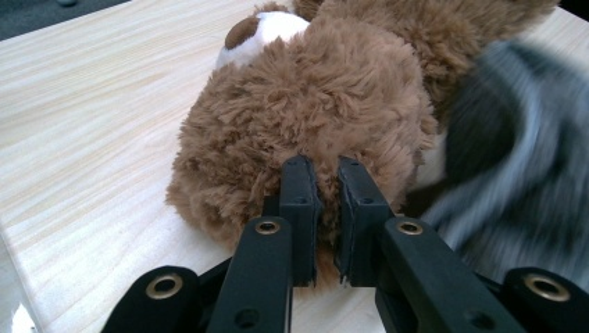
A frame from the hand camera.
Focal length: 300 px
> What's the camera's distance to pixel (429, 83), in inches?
~6.1 in
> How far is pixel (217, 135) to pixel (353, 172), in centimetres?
~5.8 cm
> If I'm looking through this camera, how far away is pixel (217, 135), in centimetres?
~12.1 cm
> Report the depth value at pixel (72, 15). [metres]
~1.247 m
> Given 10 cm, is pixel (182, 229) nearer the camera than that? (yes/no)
no
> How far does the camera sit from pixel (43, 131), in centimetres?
~22.2 cm
